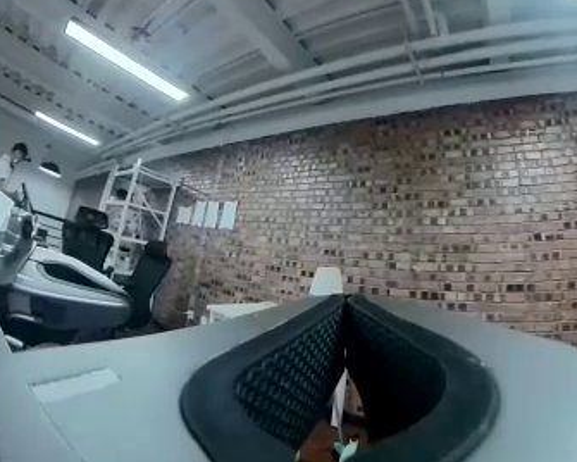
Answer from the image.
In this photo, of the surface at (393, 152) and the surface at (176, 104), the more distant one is the surface at (176, 104).
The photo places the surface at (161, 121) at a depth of 3.26 m.
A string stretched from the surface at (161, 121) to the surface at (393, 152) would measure 3.07 m.
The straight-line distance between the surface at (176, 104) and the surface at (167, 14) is 1.73 m.
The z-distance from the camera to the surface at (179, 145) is 3.82 m.
